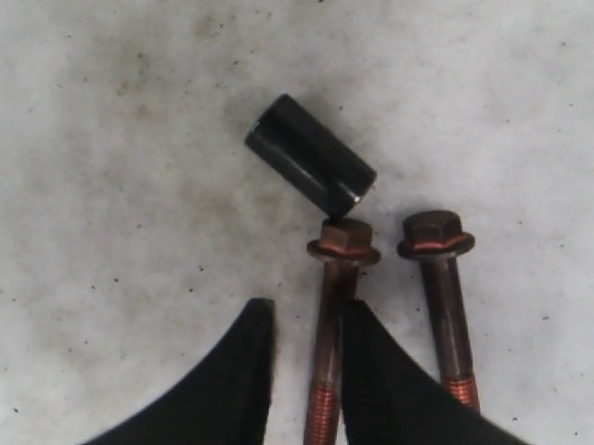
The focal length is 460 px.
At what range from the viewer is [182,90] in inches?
5.27

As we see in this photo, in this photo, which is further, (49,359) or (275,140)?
(49,359)

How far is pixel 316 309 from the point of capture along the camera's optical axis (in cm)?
14.0

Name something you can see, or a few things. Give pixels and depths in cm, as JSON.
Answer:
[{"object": "black sleeve", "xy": [310, 167], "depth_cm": 12.1}, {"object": "copper bolt", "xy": [343, 242], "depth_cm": 12.2}]

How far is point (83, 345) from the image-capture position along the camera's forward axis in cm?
14.2

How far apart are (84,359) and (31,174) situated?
59mm

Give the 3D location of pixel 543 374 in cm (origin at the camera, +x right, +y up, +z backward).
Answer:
(7.4, -5.2, -14.0)

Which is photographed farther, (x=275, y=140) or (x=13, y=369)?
(x=13, y=369)

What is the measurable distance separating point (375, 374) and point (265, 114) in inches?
2.75

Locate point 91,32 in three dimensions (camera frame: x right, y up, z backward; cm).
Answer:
(-5.9, 4.9, -13.3)

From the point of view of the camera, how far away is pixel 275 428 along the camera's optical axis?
0.473 feet

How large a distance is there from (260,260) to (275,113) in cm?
4.6

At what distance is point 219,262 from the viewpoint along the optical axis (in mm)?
139

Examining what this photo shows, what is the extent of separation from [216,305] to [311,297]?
0.095ft

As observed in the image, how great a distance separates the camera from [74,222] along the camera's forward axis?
0.138m

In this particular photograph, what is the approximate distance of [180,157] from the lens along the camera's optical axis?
0.446ft

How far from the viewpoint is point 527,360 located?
14.0cm
